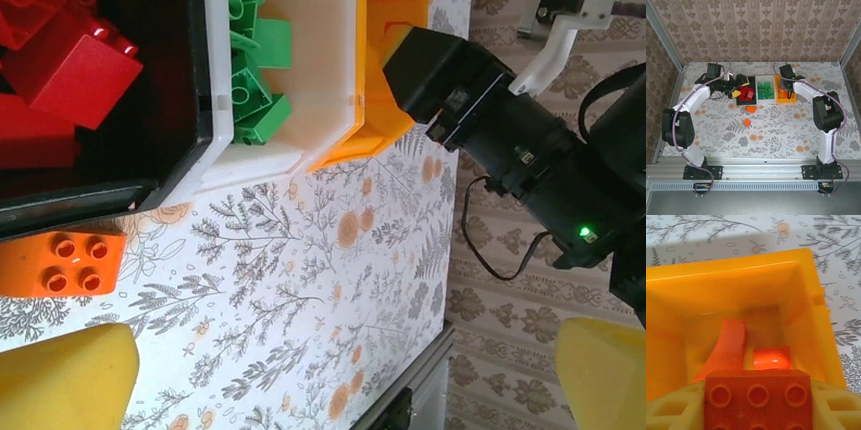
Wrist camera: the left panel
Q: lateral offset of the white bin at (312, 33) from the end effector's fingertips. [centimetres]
2 left

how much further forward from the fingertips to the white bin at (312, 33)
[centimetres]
23

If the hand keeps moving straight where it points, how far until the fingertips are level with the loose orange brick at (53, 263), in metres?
0.09

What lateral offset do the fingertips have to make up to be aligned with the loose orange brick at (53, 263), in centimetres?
13 left

